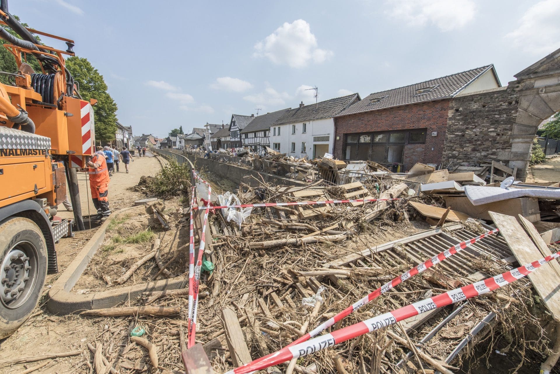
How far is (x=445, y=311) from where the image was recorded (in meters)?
2.86

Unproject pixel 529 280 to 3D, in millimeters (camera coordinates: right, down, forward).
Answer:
(3584, 1347, 3246)

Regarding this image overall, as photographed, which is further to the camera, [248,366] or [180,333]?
[180,333]

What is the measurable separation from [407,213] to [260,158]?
1123 cm

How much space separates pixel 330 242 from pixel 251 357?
2.62 m

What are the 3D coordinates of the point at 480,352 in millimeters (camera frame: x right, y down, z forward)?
(2984, 2458, 3367)

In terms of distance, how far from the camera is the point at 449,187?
21.7ft

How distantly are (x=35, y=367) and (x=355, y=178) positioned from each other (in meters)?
9.69

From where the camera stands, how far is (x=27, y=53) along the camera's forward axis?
3.94 m

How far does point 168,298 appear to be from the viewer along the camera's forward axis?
287 cm

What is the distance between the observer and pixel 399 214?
20.2 ft

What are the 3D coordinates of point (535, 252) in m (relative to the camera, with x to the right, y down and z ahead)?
(4.34, 1.10, 3.83)

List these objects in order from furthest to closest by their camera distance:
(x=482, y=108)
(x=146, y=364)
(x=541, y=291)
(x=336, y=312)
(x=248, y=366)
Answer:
(x=482, y=108) → (x=541, y=291) → (x=336, y=312) → (x=146, y=364) → (x=248, y=366)

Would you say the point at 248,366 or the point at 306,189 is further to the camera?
the point at 306,189

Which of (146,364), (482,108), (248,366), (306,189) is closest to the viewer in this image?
(248,366)

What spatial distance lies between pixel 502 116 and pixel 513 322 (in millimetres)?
12691

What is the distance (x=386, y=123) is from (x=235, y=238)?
15.7 metres

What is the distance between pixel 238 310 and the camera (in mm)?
2658

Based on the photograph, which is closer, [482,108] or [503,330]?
[503,330]

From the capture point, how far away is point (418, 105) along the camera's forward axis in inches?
567

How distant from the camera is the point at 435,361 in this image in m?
2.14

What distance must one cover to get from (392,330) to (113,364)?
2.72 m

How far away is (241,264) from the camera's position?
11.7 ft
